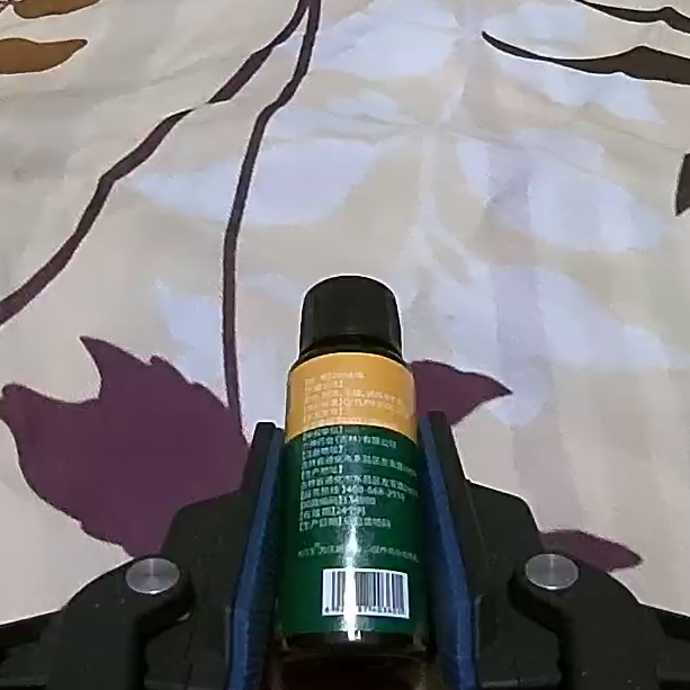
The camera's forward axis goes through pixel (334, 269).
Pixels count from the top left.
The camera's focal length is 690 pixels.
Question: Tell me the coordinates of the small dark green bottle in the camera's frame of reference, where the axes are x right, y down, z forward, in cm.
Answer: 0.0, 4.5, 9.1

